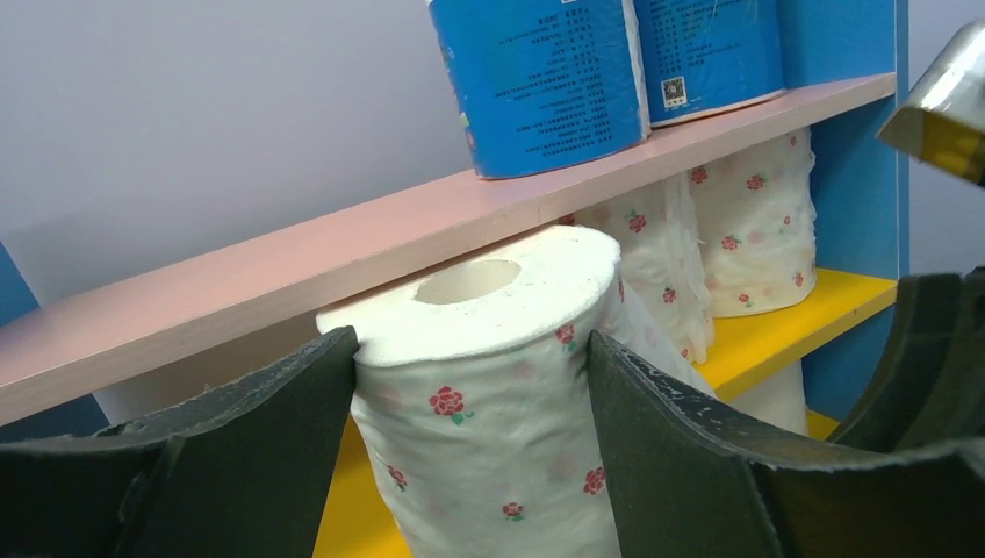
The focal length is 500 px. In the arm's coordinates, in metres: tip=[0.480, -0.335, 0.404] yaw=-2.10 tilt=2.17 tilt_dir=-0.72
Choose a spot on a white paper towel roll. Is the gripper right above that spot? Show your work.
White paper towel roll: at (473, 407)
Where the gripper would land: (470, 341)
Gap right in the image ≈ -0.002 m
Gap up in the image ≈ -0.021 m
Image right, in the arm's axes = (cos(yaw), sin(yaw)) = (cos(-2.10), sin(-2.10)) = (-0.505, -0.863)
Image up, in the arm's axes = (-sin(yaw), cos(yaw)) = (0.863, -0.505)
Move = gap right × image right + gap up × image up = -0.002 × (-0.505, -0.863) + (-0.021) × (0.863, -0.505) = (-0.017, 0.012) m
Goal = tip + move = (0.480, -0.335) + (-0.017, 0.012) = (0.463, -0.323) m
Distance to move = √((-0.017)² + 0.012²) = 0.021 m
Lined up (within 0.02 m)? 0.021 ≥ 0.02, so no
